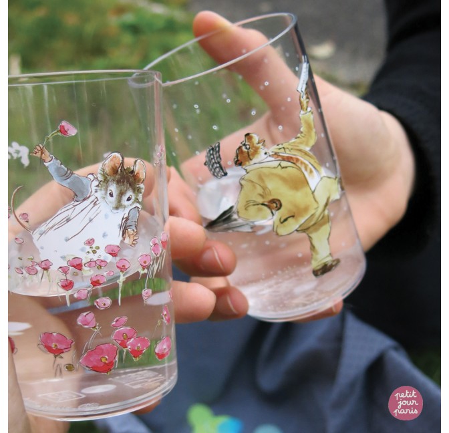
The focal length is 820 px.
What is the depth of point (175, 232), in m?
0.30
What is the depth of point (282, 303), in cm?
30.6
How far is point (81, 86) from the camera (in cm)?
22.9
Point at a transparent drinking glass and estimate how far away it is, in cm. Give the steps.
Location: (88, 244)
Edges: (83, 73), (93, 417)
Size in pixels = sqrt((93 - 83)**2 + (417 - 73)**2) = 344 px
True size ~ 10.2 cm
Distance from the camera = focal length * true size / size in pixels = 820 * 10.2 / 344 = 24.3 cm
